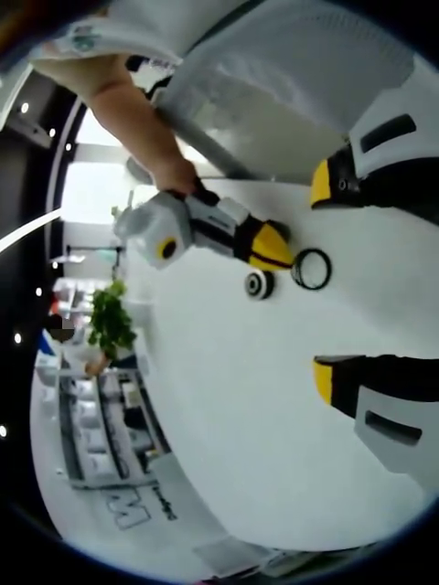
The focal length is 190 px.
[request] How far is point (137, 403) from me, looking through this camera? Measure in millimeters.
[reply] 1896 mm
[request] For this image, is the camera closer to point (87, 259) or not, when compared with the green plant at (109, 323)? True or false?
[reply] false
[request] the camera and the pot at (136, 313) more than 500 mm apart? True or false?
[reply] true
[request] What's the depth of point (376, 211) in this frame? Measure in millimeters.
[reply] 135 mm
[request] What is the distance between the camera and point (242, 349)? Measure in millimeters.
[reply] 300 mm
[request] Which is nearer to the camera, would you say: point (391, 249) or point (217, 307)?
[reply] point (391, 249)
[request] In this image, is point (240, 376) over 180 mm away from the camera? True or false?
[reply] true
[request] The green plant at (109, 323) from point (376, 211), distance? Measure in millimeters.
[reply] 910 mm
